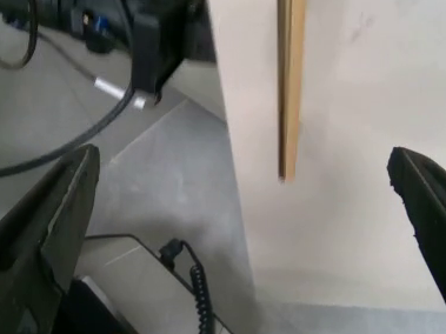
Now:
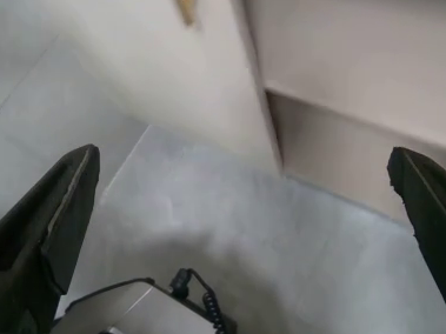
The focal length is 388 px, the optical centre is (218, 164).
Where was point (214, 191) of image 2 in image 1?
[229, 178]
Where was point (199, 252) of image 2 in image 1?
[198, 232]
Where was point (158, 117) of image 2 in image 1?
[196, 87]
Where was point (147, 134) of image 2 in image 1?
[176, 110]
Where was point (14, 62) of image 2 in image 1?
out of view
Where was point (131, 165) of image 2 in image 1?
[152, 134]
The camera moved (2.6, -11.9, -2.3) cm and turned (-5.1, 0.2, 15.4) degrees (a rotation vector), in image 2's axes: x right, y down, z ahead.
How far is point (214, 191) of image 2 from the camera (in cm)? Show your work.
In image 1: (229, 178)
Lens distortion: small
Without the rotation = (229, 178) rotated by (5.1, -0.2, -15.4) degrees = (226, 141)
Shift in y = 141 - 191 = -50 px
Pixels from centre = 141 - 164 = -23 px
Depth = (focal length * move down - pixels from centre * move ahead) / shift = (388 * (-11.9) - (-23) * (-2.3)) / (-50) = (-4617.2 - 52.9) / (-50) = -4670.1 / (-50) = 93.4 cm
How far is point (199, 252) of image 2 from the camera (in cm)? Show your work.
In image 1: (198, 232)
Lens distortion: small
Without the rotation = (198, 232) rotated by (5.1, -0.2, -15.4) degrees = (211, 200)
Shift in y = 200 - 252 = -52 px
Pixels from centre = 200 - 164 = 36 px
Depth = (focal length * move down - pixels from centre * move ahead) / shift = (388 * (-11.9) - 36 * (-2.3)) / (-52) = (-4617.2 - (-82.8)) / (-52) = -4534.4 / (-52) = 87.2 cm
